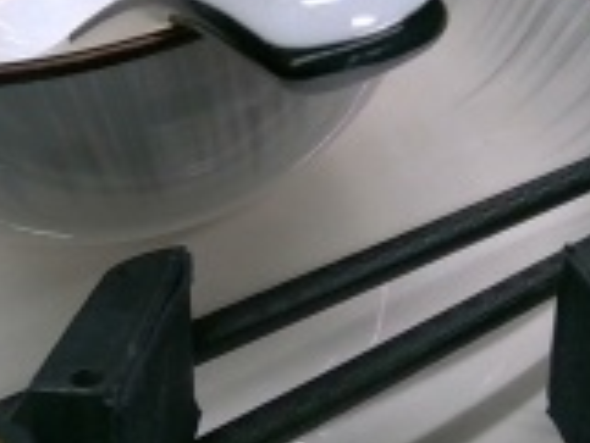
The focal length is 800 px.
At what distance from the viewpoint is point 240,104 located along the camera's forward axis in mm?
100

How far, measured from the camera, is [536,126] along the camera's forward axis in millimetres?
161

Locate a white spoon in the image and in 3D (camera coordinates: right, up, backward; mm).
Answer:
[287, 5], at (-1, 18, -69)

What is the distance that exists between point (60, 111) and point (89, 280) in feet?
0.219

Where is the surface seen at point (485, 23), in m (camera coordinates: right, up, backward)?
(0.041, 0.042, -0.173)

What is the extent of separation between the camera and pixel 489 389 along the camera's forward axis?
13.3 cm

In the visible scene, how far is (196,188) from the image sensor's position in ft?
0.370

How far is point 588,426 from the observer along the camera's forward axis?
0.280 ft

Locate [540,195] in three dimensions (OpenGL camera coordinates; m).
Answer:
(0.041, 0.004, -0.134)

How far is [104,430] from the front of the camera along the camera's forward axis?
69mm

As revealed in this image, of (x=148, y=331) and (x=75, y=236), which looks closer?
(x=148, y=331)

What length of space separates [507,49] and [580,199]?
4.0cm

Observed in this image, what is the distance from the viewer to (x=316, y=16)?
0.068 meters

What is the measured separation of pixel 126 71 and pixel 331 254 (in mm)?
72

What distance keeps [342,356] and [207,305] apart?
0.090 ft

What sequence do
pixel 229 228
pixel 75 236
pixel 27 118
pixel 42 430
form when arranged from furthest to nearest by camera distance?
pixel 229 228 → pixel 75 236 → pixel 27 118 → pixel 42 430

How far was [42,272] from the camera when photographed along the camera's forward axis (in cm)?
15.5

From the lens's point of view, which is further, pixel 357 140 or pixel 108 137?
pixel 357 140
